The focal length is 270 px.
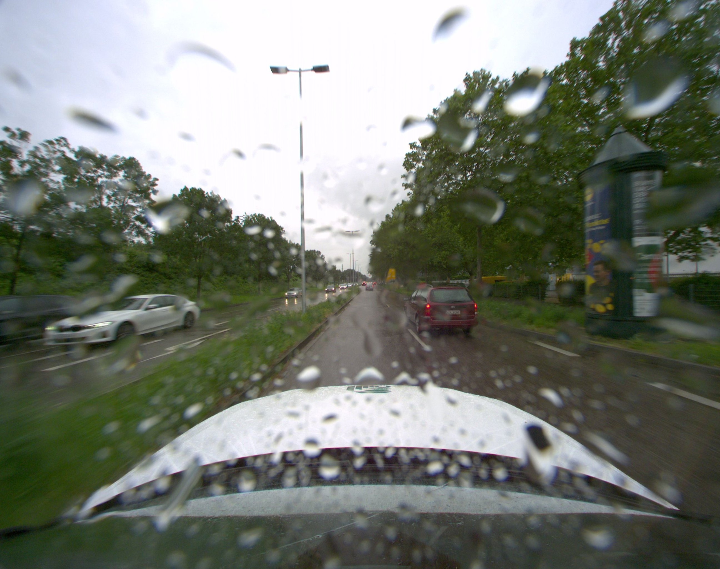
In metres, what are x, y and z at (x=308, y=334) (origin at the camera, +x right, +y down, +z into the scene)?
(-1.56, 1.42, 7.44)

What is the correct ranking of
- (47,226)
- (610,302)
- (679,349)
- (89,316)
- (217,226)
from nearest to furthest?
(679,349)
(610,302)
(89,316)
(47,226)
(217,226)

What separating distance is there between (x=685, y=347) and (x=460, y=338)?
4.12 meters

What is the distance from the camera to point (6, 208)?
10715 mm

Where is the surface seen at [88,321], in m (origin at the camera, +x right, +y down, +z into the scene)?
(-8.21, 1.12, 7.98)

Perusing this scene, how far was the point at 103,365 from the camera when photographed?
26.0 feet

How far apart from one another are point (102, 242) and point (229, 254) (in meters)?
11.1

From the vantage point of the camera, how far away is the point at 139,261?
3033 centimetres

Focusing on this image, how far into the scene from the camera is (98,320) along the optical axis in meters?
8.01

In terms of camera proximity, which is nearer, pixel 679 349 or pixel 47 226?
pixel 679 349

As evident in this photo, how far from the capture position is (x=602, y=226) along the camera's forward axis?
270 inches

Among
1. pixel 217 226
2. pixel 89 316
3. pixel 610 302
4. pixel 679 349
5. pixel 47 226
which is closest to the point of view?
pixel 679 349

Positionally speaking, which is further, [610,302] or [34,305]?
[34,305]

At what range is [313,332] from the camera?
26.1 ft

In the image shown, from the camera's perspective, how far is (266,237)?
3811 centimetres

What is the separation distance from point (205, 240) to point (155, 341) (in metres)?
16.9

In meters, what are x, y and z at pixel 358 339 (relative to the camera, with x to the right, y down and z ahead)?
(-0.18, 1.50, 7.22)

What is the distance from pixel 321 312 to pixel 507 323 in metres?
6.42

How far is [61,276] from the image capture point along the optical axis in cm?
2116

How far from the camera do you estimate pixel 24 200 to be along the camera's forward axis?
11.0 m

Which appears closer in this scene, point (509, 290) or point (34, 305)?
point (34, 305)

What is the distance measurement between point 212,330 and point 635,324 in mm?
12346

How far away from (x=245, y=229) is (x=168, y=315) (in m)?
20.4
